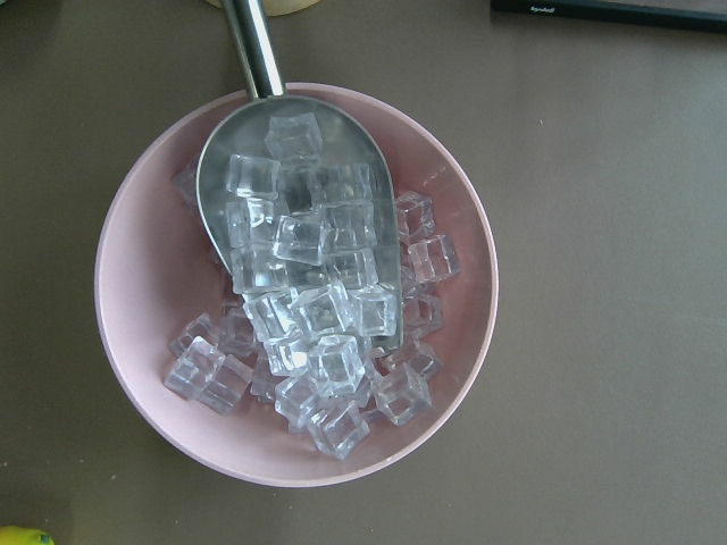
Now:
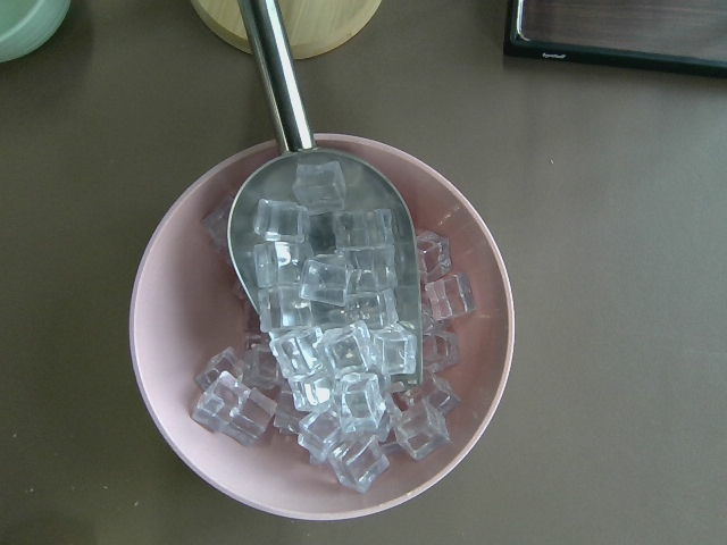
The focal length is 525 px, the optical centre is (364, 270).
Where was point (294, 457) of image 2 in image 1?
[273, 425]
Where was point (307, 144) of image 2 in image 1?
[277, 91]
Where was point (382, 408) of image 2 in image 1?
[361, 372]
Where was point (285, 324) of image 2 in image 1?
[258, 284]
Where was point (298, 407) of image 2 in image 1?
[274, 371]
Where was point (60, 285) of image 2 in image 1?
[31, 253]
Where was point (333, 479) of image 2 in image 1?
[312, 447]
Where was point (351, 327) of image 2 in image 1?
[327, 287]
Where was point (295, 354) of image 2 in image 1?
[270, 317]
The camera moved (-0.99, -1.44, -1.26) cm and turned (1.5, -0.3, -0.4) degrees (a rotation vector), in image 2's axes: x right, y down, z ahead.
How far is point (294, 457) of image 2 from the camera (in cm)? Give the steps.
Same point in image 1: (273, 425)
Lens distortion: small
With the camera's turn undone = (273, 425) rotated by (-1.5, 0.3, 0.4) degrees = (274, 439)
Shift in x = 274 - 294 = -20 px
Pixels from centre = 274 - 364 = -90 px
Depth = (focal length × move right - pixels from centre × move ahead) / shift = (525 × (-0.99) - (-90) × (-1.26)) / (-20) = (-519.75 - 113.4) / (-20) = -633.15 / (-20) = 31.7 cm
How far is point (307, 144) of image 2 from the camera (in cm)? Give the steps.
Same point in image 1: (277, 91)
Lens distortion: small
With the camera's turn undone = (277, 91) rotated by (-1.5, 0.3, 0.4) degrees = (282, 106)
Shift in y = 106 - 144 = -38 px
Pixels from centre = 106 - 270 = -164 px
Depth = (focal length × move down - pixels from centre × move ahead) / shift = (525 × (-1.44) - (-164) × (-1.26)) / (-38) = (-756 - 206.64) / (-38) = -962.64 / (-38) = 25.3 cm
